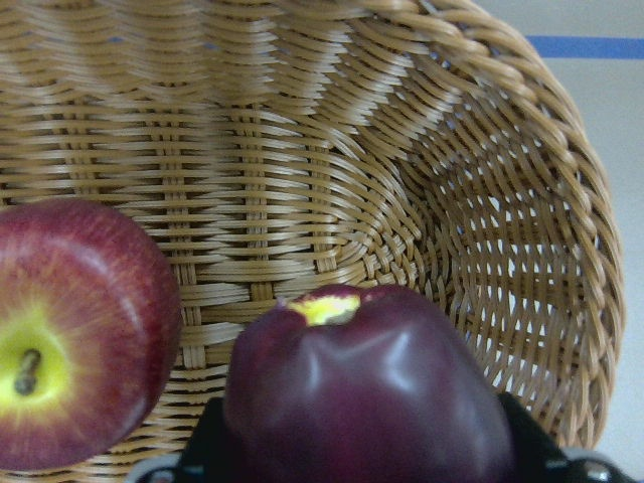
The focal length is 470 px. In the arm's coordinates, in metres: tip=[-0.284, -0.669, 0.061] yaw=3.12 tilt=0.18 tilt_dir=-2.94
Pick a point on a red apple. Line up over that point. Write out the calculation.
Red apple: at (91, 302)
Where the gripper would land: (331, 363)
Offset right in the image ≈ -0.076 m
Offset up in the image ≈ 0.046 m
Image right, in the arm's axes = (cos(yaw), sin(yaw)) = (cos(3.12), sin(3.12)) = (-1.000, 0.022)
Image up, in the arm's axes = (-sin(yaw), cos(yaw)) = (-0.022, -1.000)
Move = offset right × image right + offset up × image up = -0.076 × (-1.000, 0.022) + 0.046 × (-0.022, -1.000) = (0.075, -0.048) m
New position = tip + move = (-0.284, -0.669) + (0.075, -0.048) = (-0.209, -0.717) m
Length of the move = √(0.075² + (-0.048)²) = 0.089 m
Lined up before moving (within 0.02 m)? 0.089 ≥ 0.02, so no
